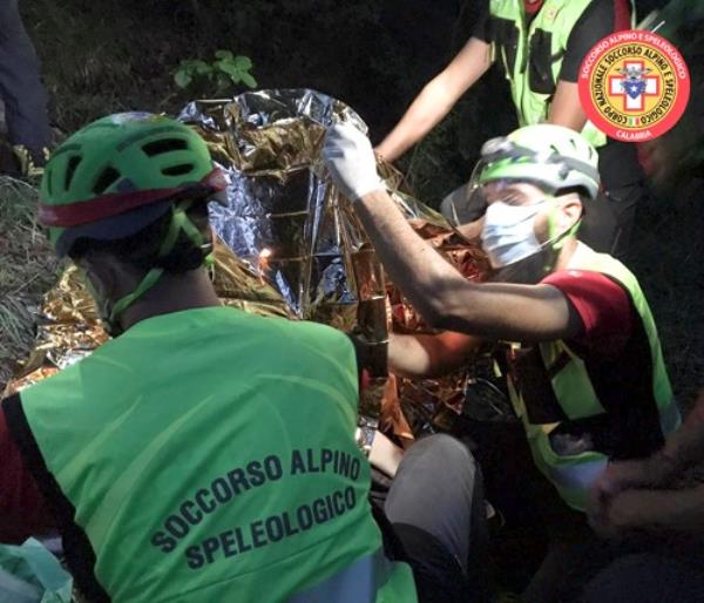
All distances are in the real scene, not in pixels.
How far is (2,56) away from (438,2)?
261 cm

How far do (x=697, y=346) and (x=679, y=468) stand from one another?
2.70 m

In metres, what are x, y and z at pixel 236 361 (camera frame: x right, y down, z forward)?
(-0.16, 0.08, 1.45)

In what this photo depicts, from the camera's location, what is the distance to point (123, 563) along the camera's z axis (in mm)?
1396

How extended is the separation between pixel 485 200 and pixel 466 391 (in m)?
0.58

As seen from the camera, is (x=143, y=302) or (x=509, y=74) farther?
(x=509, y=74)

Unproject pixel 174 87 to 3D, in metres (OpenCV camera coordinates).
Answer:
(-0.96, -1.15, 5.68)

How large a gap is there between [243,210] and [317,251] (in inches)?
9.1

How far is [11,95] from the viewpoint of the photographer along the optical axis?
443 cm

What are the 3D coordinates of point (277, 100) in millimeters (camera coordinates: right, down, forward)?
(-199, -538, 2816)

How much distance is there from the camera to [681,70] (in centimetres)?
305

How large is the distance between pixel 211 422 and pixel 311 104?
1565 millimetres

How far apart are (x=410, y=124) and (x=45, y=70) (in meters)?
2.74

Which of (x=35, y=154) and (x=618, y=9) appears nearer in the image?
(x=618, y=9)

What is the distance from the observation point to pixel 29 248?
3797mm

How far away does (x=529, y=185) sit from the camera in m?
2.39

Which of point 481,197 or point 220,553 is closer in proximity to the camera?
point 220,553

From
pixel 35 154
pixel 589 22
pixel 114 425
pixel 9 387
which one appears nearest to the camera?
pixel 114 425

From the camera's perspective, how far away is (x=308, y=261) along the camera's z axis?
101 inches

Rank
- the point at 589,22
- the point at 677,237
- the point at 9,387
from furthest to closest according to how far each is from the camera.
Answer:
the point at 677,237 > the point at 589,22 > the point at 9,387

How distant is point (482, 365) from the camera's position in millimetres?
2857

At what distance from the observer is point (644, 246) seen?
5211 millimetres

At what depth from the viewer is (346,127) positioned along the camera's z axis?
8.37 ft
